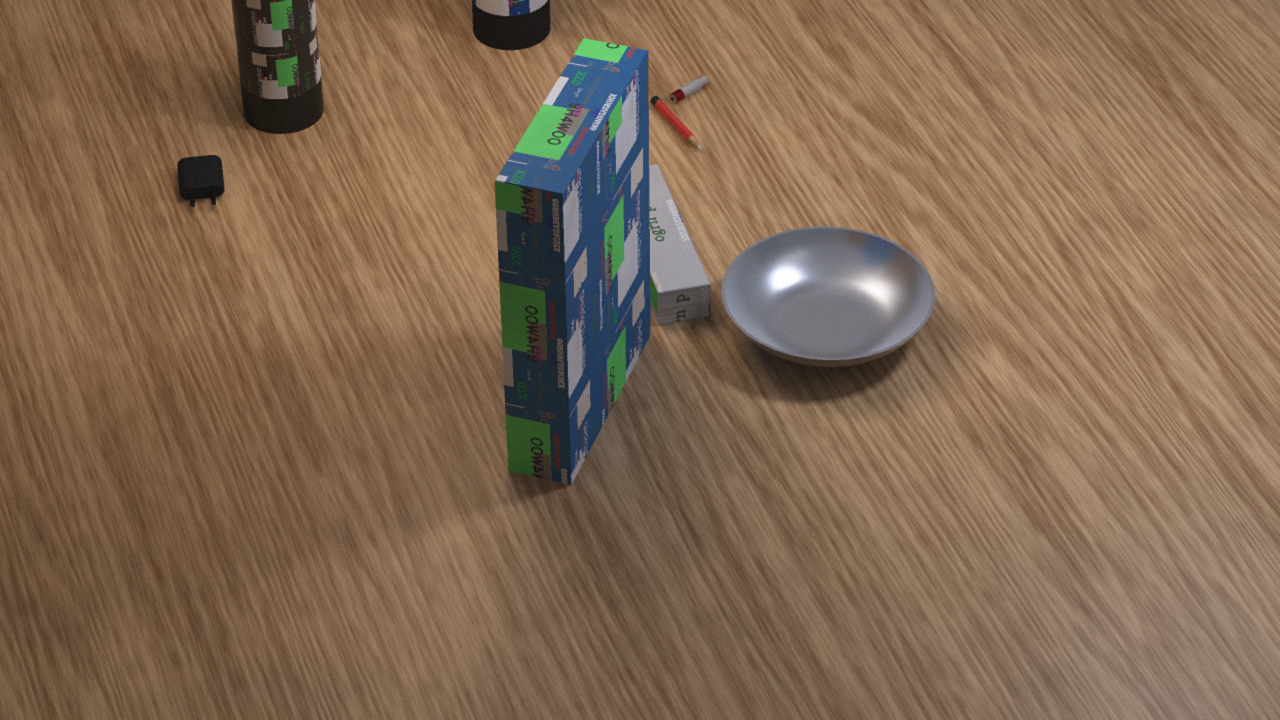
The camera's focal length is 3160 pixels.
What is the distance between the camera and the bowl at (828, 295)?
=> Its depth is about 2.77 meters.
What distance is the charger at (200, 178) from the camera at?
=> The camera is 2.88 meters from the charger at (200, 178).
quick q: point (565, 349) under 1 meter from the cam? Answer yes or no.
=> no
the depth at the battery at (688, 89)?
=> The depth is 3.00 meters.
